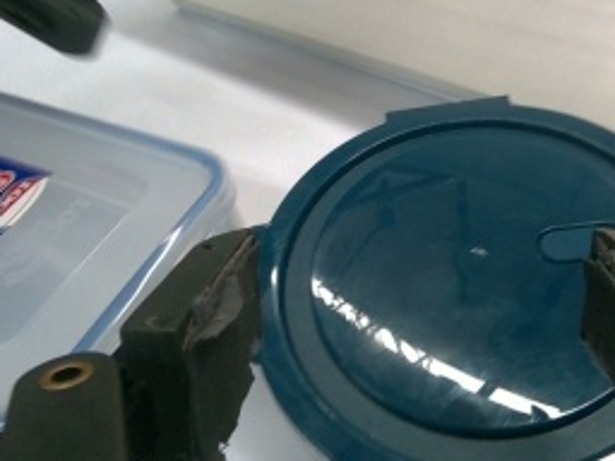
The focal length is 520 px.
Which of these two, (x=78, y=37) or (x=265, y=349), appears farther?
(x=78, y=37)

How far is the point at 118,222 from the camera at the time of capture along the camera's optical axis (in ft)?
0.693

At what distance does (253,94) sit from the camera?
35.4 cm

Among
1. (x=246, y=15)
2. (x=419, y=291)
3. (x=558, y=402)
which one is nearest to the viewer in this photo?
(x=558, y=402)

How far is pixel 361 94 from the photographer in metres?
0.329

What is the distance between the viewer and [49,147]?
0.812 ft

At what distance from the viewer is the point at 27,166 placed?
242 mm

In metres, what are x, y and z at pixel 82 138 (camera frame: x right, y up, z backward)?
(-0.098, 0.041, -0.248)

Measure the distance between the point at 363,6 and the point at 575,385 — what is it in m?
0.309

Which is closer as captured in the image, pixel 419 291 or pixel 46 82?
pixel 419 291

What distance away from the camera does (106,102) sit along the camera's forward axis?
15.09 inches

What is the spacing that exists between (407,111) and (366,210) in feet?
0.173

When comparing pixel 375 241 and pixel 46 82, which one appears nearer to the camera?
pixel 375 241

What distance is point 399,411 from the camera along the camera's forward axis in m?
0.136

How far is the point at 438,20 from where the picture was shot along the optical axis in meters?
0.333

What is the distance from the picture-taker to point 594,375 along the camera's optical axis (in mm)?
127

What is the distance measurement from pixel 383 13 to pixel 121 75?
0.638ft

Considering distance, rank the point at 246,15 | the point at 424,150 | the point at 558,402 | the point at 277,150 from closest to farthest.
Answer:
the point at 558,402
the point at 424,150
the point at 277,150
the point at 246,15

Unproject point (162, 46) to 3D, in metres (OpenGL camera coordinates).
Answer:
(-0.108, 0.139, -0.414)

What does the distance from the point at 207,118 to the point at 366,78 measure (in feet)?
0.346

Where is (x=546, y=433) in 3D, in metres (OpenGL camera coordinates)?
(0.059, -0.051, -0.122)

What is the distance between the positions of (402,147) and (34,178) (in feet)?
0.509

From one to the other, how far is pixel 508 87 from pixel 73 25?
21.3 cm
